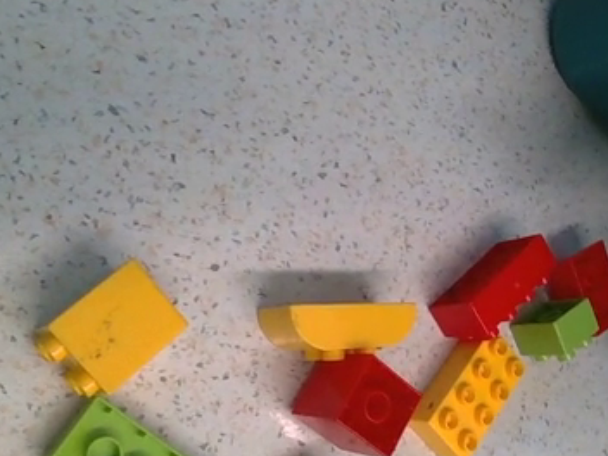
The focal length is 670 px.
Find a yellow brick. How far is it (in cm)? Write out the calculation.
Pixel: (322, 330)
Endpoints: (265, 333), (408, 330)
Span in the image = √((408 - 265)² + (333 - 330)²) = 143 px
Actual span ≈ 6.3 cm
Depth = focal length · actual span / span in the image = 670 · 6.3 / 143 = 29.5 cm
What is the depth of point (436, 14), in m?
0.358
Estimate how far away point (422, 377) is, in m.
0.340
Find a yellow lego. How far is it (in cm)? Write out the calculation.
Pixel: (118, 327)
Endpoints: (68, 367), (161, 293)
Span in the image = √((161 - 68)² + (367 - 293)²) = 119 px
Actual span ≈ 4.1 cm
Depth = focal length · actual span / span in the image = 670 · 4.1 / 119 = 23.1 cm
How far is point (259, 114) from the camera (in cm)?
30.1
